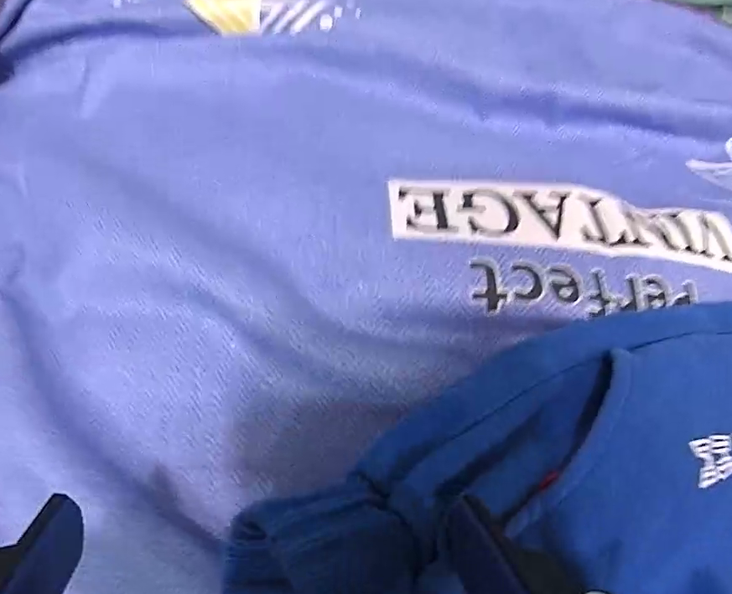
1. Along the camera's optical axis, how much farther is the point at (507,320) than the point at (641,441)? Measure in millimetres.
44
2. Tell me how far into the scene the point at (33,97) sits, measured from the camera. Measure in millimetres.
256
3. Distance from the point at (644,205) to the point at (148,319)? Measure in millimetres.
215
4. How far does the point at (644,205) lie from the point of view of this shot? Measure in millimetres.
207
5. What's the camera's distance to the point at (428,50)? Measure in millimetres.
269
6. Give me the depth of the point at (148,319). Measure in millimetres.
180
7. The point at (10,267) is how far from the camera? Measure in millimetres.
193
